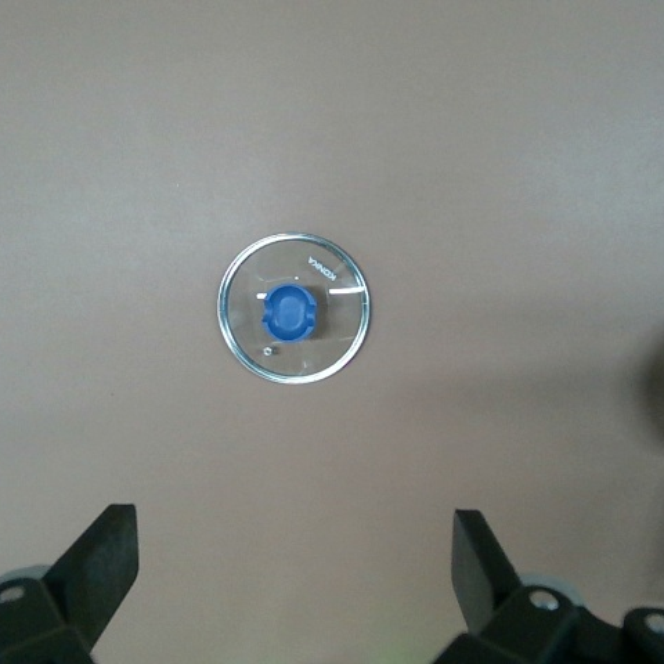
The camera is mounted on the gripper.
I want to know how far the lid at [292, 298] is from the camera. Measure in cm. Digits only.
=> 56.0
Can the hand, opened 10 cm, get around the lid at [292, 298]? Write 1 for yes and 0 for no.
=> 0
